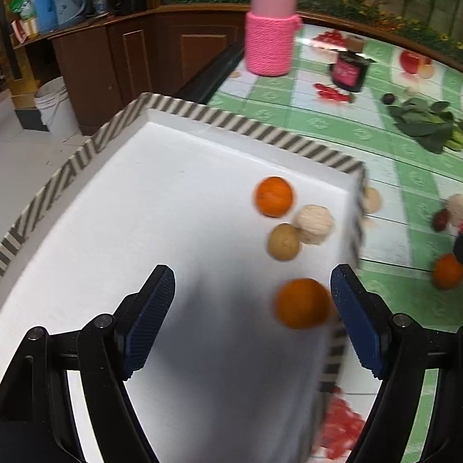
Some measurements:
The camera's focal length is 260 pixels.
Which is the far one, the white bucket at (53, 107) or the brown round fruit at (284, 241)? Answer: the white bucket
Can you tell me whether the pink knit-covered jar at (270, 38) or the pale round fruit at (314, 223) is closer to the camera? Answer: the pale round fruit
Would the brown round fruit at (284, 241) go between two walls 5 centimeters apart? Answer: yes
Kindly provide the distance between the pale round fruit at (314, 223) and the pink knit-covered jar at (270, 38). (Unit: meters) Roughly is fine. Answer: 0.29 meters
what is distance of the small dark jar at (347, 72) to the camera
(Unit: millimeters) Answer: 358 millimeters
